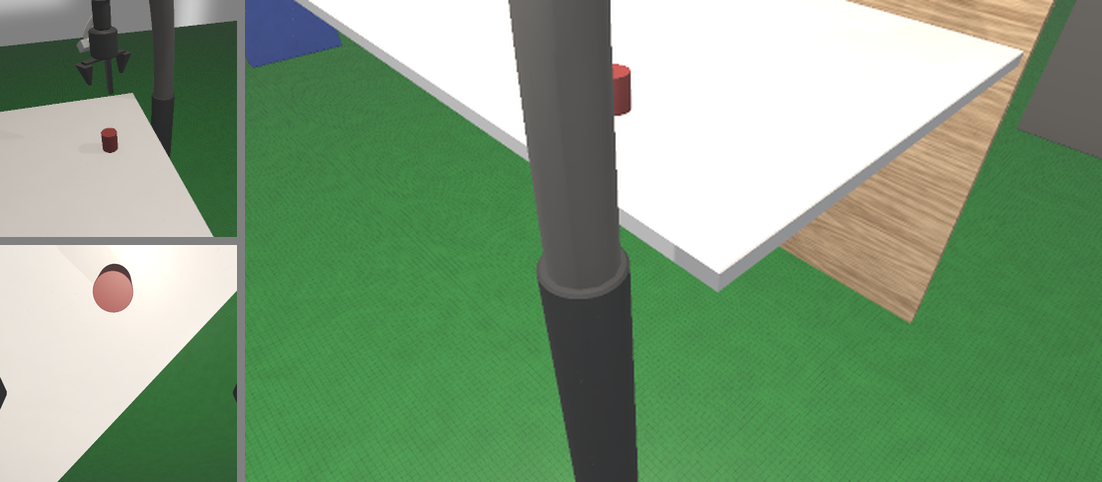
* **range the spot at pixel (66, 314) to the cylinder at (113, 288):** 0.11 metres.
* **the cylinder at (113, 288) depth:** 0.21 metres.
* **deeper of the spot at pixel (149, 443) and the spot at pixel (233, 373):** The spot at pixel (149, 443).
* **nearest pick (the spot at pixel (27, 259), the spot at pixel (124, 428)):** The spot at pixel (27, 259).
